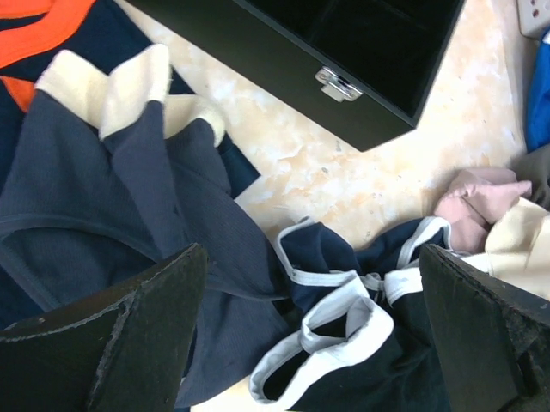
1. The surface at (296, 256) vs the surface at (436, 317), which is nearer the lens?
The surface at (436, 317)
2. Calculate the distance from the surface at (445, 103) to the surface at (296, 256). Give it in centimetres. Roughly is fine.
24cm
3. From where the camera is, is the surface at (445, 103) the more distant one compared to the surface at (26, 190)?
Yes
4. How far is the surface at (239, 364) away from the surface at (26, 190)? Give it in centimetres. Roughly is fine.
17cm
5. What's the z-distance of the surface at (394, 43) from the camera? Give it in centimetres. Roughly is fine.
29cm
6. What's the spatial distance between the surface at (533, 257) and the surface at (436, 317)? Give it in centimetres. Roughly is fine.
26cm
